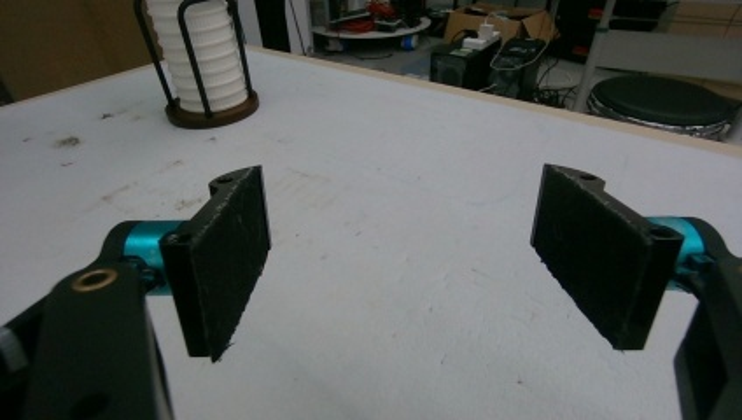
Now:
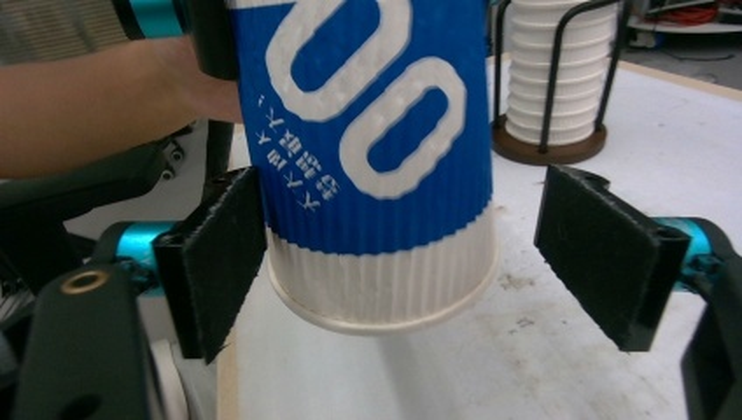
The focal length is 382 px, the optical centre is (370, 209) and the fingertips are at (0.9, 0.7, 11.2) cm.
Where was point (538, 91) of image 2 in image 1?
[187, 69]
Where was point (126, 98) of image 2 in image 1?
out of view
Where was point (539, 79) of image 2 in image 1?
[184, 58]
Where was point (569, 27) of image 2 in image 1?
[187, 16]
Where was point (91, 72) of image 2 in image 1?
out of view
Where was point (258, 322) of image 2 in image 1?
out of view
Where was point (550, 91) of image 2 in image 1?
[194, 67]
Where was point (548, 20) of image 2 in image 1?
[170, 10]
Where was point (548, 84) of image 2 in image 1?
[190, 62]
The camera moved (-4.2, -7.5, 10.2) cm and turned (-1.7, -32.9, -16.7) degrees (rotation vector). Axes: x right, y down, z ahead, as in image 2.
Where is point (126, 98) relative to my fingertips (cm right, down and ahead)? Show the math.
Same point in image 1: out of view, so can't triangulate
Depth ≈ 25.6 cm
Right of the camera ≈ -16.5 cm
Down from the camera ≈ -7.5 cm
Offset = (right, down, depth) - fingertips = (-16.5, -7.5, 25.6) - (0.9, 0.7, 11.2) = (-17.4, -8.2, 14.4) cm
If I closed now, would that point be between the fingertips? no
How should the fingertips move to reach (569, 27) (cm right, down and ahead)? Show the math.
Same point in image 1: (187, 16)
Lens distortion: small
Without the rotation = (187, 16) rotated by (1.7, 32.9, 16.7) degrees = (476, 1)
Shift in x = 476 - 569 = -93 px
Pixels from centre = 476 - 370 = 106 px
Depth = (focal length × move right - pixels from centre × move ahead) / shift = (382 × (-4.2) - 106 × 10.2) / (-93) = (-1604.4 - 1081.2) / (-93) = -2685.6 / (-93) = 28.9 cm
Right of the camera ≈ 15.2 cm
Down from the camera ≈ -13.9 cm
Offset = (right, down, depth) - fingertips = (15.2, -13.9, 28.9) - (0.9, 0.7, 11.2) = (14.3, -14.6, 17.7) cm
If I closed now, would that point be between the fingertips? no
